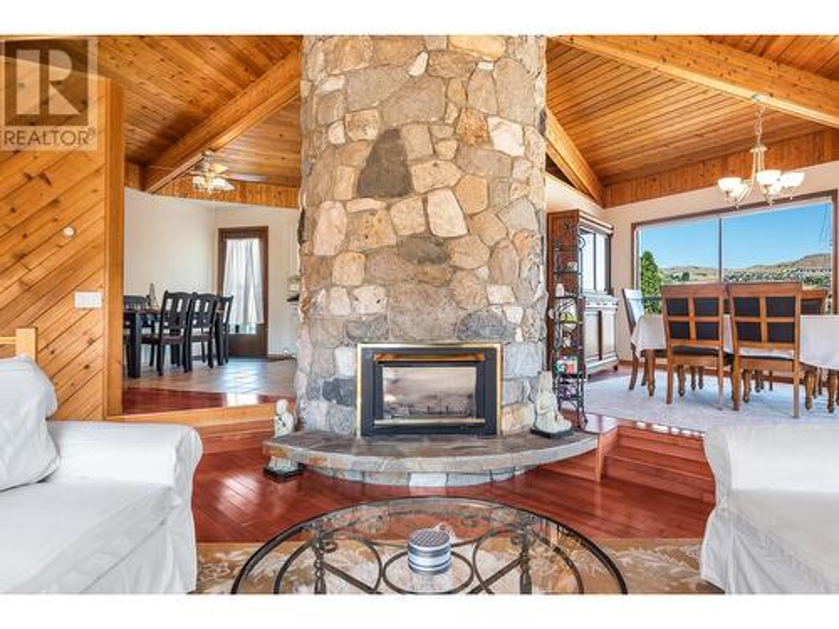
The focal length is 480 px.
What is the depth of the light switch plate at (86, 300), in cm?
346.7
